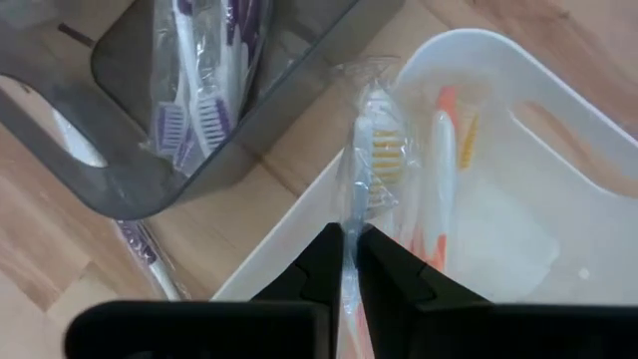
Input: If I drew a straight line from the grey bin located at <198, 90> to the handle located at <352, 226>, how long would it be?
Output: 9.6 cm
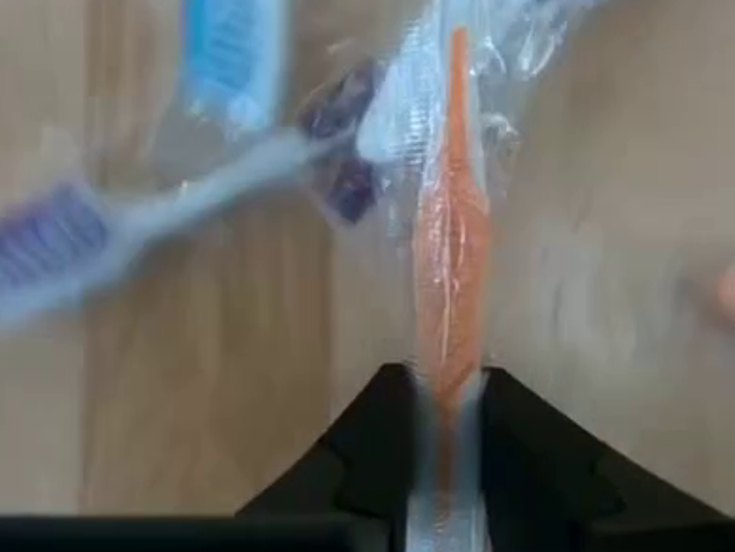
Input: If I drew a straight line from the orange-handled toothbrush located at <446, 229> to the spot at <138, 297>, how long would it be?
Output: 5.5 cm
